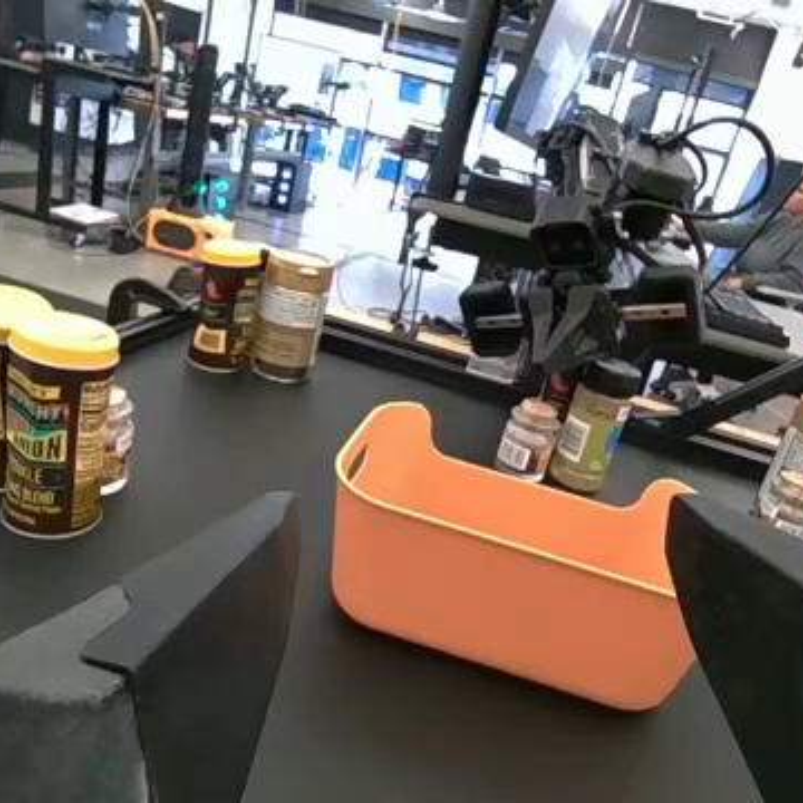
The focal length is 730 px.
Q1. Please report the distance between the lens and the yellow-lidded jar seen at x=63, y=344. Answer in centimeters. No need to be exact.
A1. It's 34 cm away.

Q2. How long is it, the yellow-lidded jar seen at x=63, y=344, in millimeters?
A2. Maybe 116 mm.

